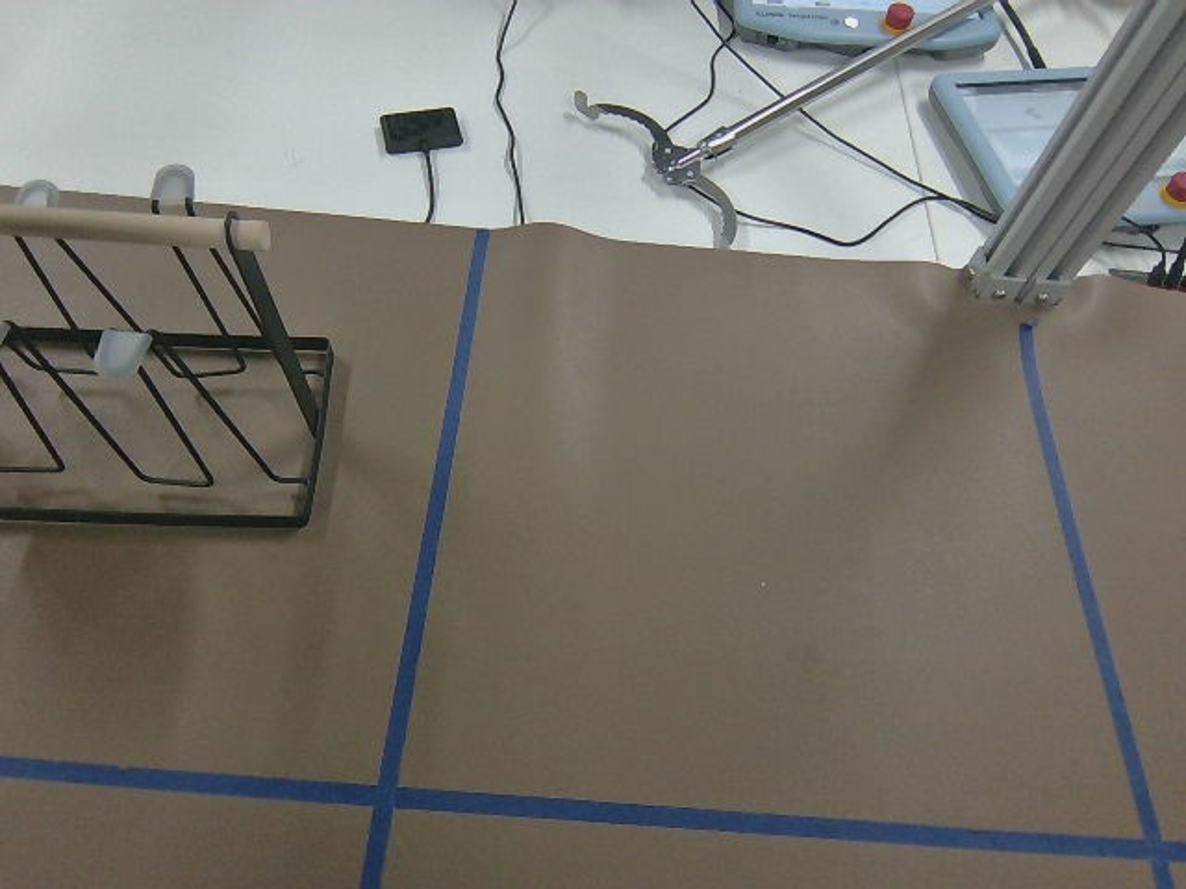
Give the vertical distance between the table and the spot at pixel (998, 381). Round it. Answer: It's 0.00 m up.
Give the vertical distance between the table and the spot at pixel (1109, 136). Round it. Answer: It's 0.15 m up.
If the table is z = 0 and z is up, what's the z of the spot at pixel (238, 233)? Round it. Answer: It's 0.18 m up.
